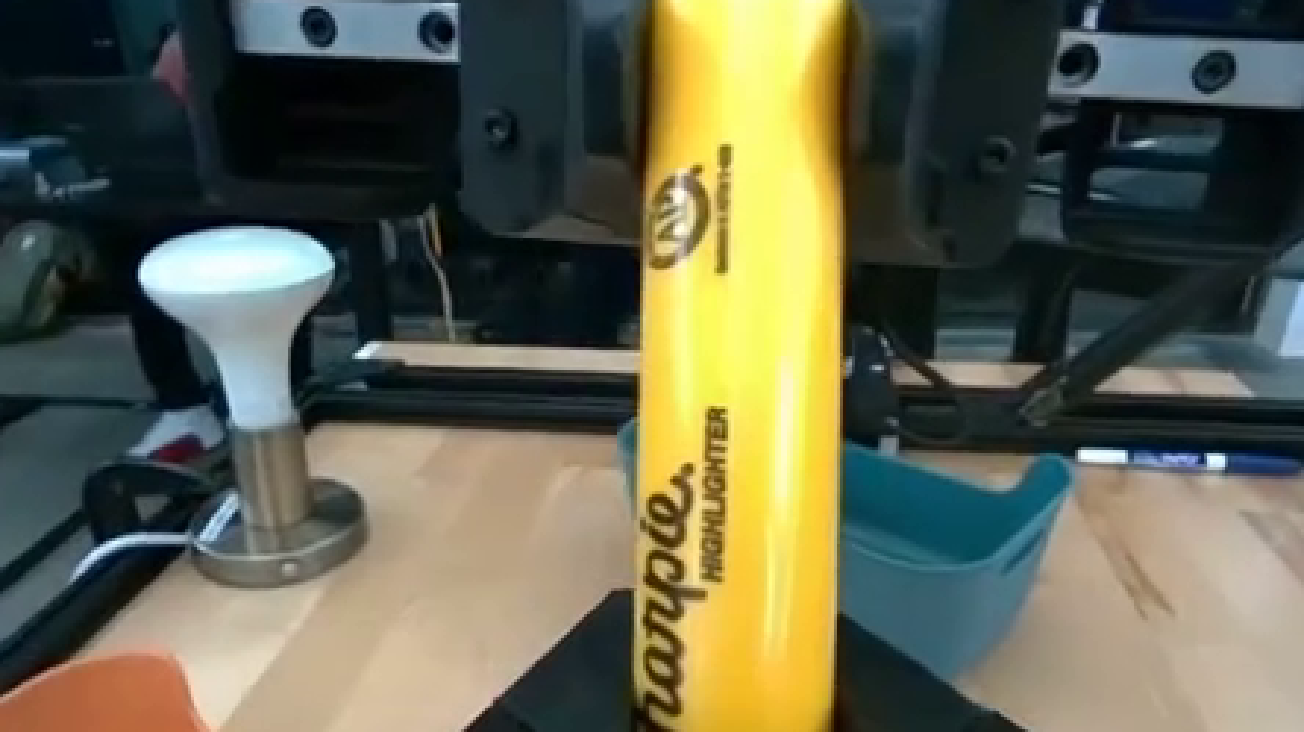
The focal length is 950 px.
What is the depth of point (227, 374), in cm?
50.2
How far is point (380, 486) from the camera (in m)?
0.625
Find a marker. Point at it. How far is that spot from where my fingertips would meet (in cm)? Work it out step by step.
Where the fingertips would meet: pixel (713, 637), depth ~ 11.0 cm
Marker: pixel (738, 374), depth ~ 8.1 cm
Ahead = object depth - fingertip depth = 8.1 - 11.0 = -2.9 cm
Right of the fingertips ~ 0.0 cm
Down from the fingertips ~ -2.7 cm
Distance = sqrt(ahead**2 + right**2 + down**2) = sqrt((-2.9)**2 + 0.0**2 + (-2.7)**2) = 4.0 cm
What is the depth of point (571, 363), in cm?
82.3
